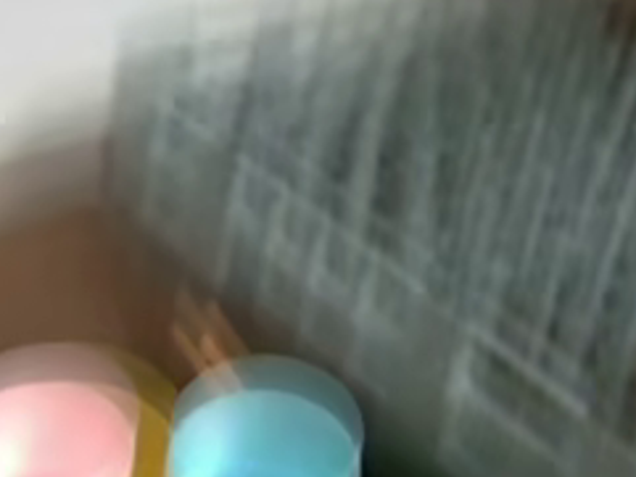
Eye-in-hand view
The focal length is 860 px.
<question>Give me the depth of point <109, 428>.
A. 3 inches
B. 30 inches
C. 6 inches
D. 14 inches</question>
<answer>D. 14 inches</answer>
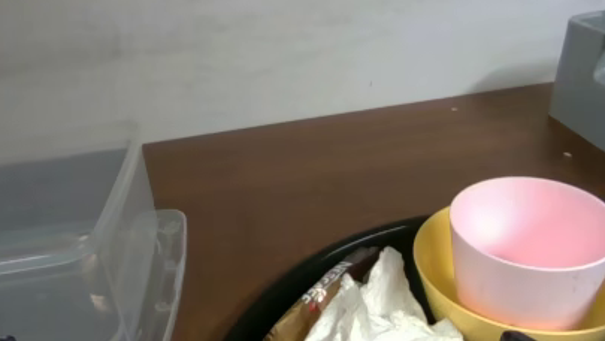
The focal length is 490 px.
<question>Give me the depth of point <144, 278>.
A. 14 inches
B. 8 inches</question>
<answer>A. 14 inches</answer>
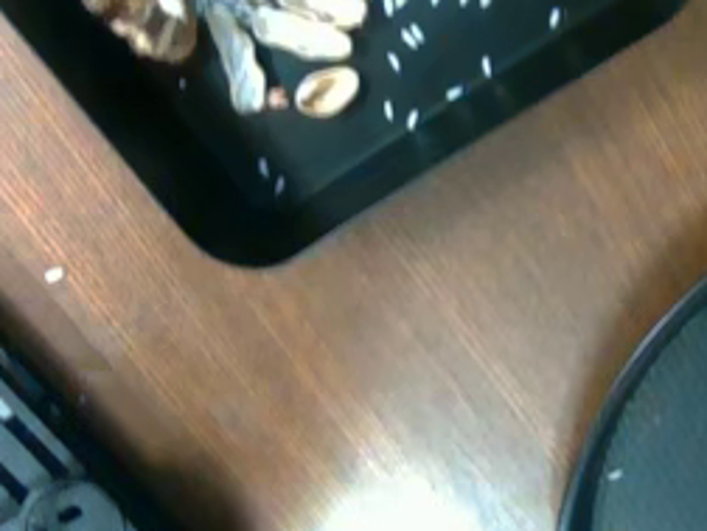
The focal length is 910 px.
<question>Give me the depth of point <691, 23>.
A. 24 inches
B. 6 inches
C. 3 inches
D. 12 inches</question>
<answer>D. 12 inches</answer>
